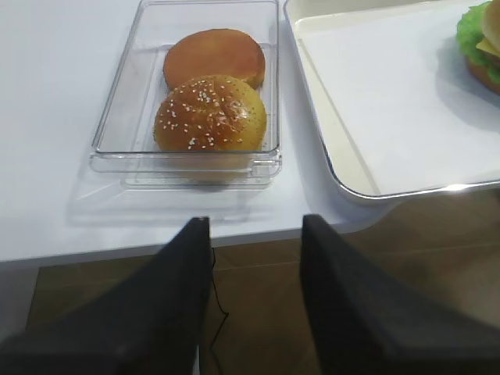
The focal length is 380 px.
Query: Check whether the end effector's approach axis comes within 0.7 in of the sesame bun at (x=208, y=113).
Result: No.
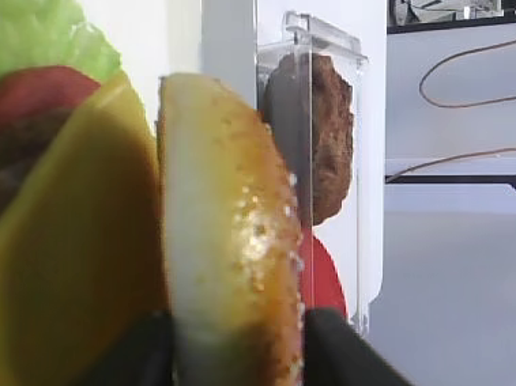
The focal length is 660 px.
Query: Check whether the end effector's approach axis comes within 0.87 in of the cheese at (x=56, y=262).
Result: No.
